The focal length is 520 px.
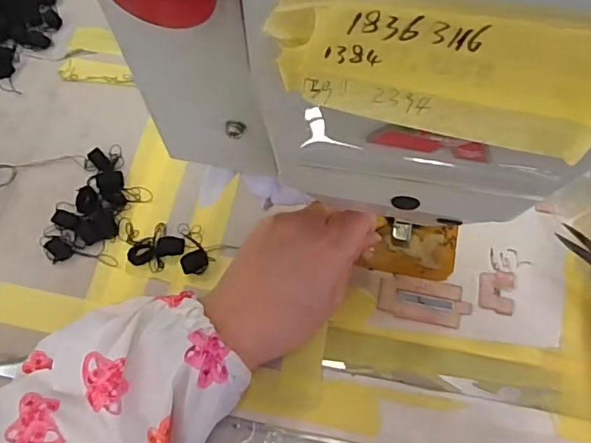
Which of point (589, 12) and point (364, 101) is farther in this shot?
point (364, 101)

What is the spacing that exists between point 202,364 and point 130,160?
174 mm

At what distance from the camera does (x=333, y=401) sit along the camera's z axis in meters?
0.302

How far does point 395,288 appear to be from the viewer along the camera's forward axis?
32.7 cm

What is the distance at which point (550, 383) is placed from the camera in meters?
0.304

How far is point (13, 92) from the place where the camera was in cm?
38.9

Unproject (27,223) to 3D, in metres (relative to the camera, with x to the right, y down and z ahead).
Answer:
(-0.178, 0.002, 0.343)

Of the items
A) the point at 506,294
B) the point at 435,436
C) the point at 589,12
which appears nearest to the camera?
the point at 589,12

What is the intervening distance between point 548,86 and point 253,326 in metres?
0.183

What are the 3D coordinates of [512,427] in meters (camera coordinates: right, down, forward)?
(0.124, 0.118, 0.296)

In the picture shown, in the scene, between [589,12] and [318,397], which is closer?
[589,12]

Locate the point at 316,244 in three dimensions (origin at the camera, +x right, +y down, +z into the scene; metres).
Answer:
(0.011, 0.012, 0.263)

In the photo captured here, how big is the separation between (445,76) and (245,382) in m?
0.197

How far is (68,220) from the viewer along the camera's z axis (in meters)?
0.342

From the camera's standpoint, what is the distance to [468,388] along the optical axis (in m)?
0.303

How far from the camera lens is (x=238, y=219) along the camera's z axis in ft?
1.122

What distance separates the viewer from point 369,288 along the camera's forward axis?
0.326 meters

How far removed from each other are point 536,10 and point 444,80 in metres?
0.025

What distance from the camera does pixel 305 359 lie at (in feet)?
1.016

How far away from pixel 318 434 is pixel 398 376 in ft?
0.189

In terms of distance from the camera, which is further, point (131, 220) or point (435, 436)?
point (131, 220)

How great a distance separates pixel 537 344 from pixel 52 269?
306 millimetres

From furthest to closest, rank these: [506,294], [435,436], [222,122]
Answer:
[506,294] → [435,436] → [222,122]
